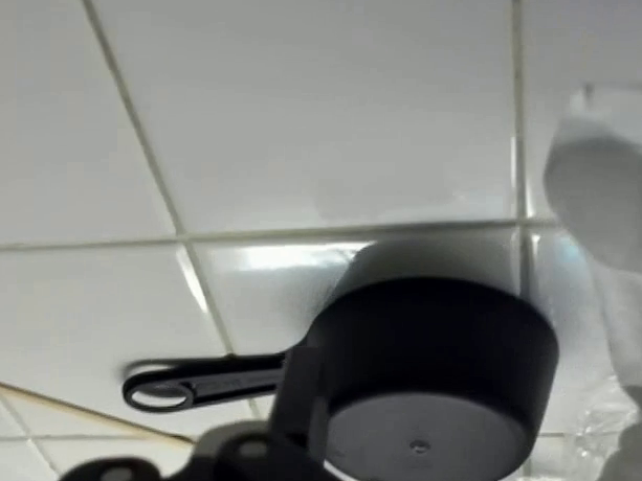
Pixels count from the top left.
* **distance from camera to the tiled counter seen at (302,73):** 0.213 meters.
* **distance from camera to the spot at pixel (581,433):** 0.290 meters.
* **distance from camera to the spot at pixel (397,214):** 0.239 meters.
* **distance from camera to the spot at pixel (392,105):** 0.214 meters.
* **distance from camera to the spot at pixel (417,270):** 0.253 meters.
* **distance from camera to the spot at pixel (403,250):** 0.248 meters.
